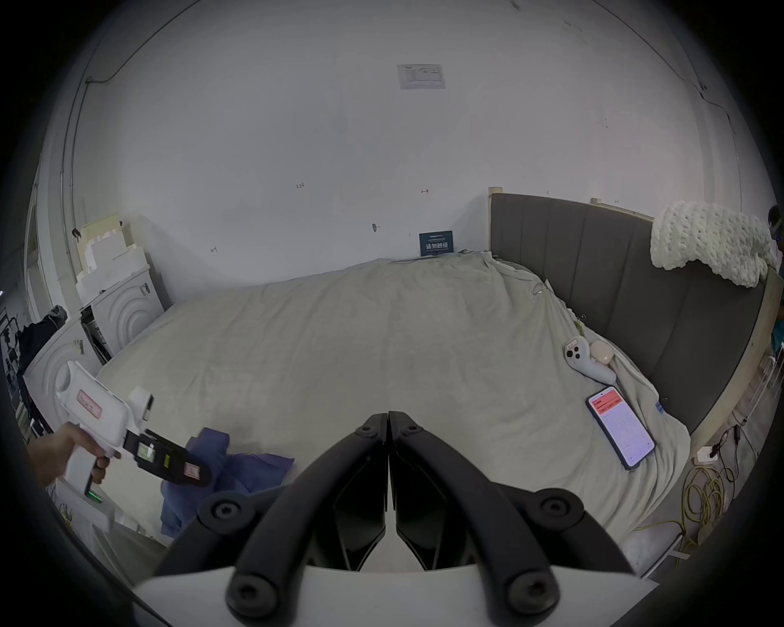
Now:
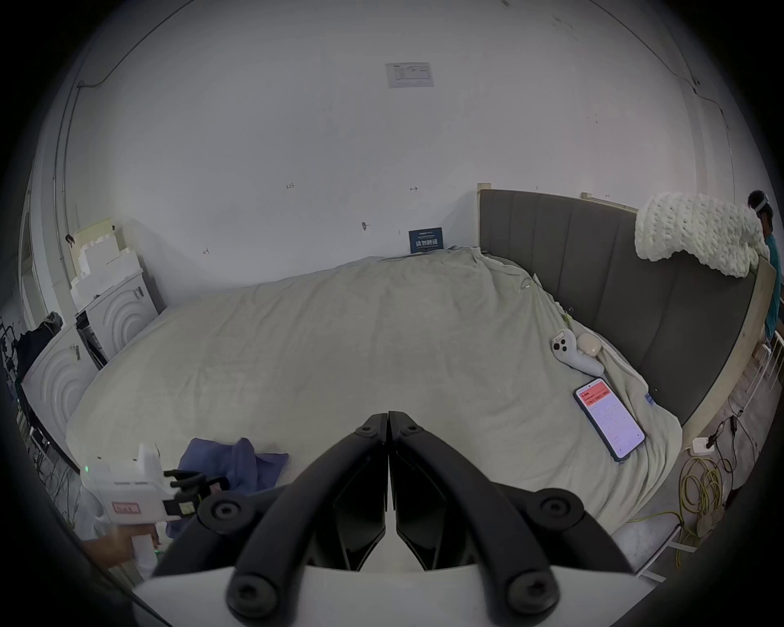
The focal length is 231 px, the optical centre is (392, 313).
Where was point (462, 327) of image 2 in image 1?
[474, 332]
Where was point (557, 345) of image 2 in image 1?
[571, 353]
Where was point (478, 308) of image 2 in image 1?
[491, 313]
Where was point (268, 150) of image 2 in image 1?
[279, 149]
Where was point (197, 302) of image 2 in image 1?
[204, 300]
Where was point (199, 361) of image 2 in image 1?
[205, 360]
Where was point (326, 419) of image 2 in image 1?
[336, 424]
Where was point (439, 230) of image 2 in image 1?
[449, 234]
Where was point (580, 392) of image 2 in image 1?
[592, 400]
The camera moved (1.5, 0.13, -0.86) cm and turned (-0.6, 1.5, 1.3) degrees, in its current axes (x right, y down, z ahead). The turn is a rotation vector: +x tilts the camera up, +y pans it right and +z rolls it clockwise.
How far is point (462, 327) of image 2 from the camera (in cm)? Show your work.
In image 1: (474, 332)
Lens distortion: small
Without the rotation = (474, 332) rotated by (0.6, -1.5, -1.3) degrees = (468, 328)
Shift in x = 468 - 462 = 6 px, too small to triangulate
Depth by eye: about 54.5 cm
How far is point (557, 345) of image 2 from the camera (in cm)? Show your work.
In image 1: (571, 353)
Lens distortion: too large to triangulate
Depth by eye: about 40.4 cm
